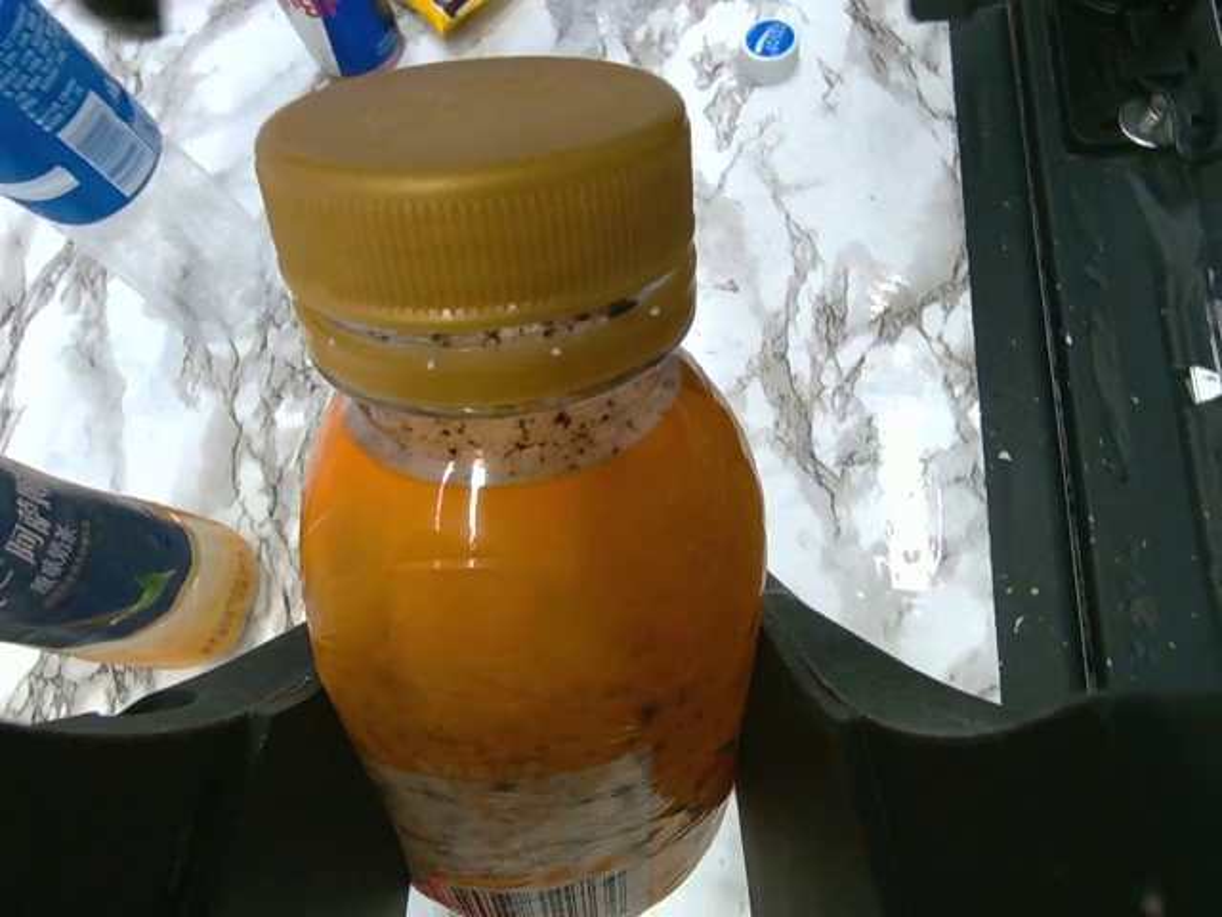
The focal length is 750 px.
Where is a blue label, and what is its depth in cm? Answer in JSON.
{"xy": [79, 142], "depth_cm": 26.9}
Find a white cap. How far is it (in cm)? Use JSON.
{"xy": [770, 42], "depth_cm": 37.7}
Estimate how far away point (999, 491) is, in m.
0.313
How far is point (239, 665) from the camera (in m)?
0.088
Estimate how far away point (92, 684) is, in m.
0.336
